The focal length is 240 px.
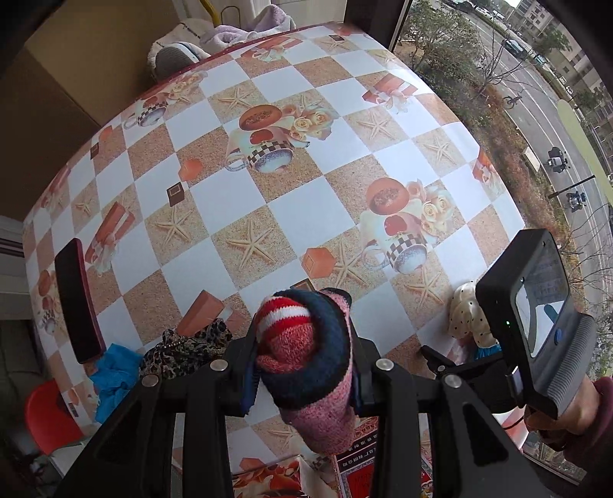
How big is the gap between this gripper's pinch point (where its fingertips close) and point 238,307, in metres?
0.10

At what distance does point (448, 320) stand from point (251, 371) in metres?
0.23

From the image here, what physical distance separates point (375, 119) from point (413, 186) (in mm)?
100

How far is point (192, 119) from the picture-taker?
9.41 inches

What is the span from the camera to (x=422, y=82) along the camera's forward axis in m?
0.26

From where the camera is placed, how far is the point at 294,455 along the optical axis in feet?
0.64

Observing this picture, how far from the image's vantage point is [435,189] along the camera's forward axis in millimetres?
236

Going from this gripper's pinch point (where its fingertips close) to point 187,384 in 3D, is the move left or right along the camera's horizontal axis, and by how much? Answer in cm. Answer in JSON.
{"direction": "left", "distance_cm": 4.1}

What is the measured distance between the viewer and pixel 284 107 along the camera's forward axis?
0.802 feet

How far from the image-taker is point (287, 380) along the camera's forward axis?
71mm

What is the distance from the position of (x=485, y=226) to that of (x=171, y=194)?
0.38 metres

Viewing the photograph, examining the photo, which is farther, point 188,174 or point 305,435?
point 188,174

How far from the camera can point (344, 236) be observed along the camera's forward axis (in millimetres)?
226

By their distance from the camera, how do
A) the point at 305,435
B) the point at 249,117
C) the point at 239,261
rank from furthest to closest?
the point at 249,117, the point at 239,261, the point at 305,435

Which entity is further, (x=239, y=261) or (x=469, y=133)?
(x=469, y=133)

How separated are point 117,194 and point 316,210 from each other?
253 mm

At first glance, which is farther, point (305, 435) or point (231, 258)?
point (231, 258)

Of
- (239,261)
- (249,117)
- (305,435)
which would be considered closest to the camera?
(305,435)

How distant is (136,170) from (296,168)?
0.20 m

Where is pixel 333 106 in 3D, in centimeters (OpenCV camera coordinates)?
(4.2, -19.4, 24.6)

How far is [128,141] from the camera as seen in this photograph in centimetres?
23.3

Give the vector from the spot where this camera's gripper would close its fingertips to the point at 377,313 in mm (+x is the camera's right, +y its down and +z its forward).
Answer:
(75, 16, 86)

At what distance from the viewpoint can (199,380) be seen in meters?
0.07

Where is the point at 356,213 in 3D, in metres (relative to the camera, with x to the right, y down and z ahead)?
(0.056, -0.048, 0.229)

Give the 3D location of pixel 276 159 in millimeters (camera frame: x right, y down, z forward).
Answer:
(-26, -109, 235)

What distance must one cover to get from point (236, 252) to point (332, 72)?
0.931 feet

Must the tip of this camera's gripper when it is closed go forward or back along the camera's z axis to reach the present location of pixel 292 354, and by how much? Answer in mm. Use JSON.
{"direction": "back", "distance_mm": 54}
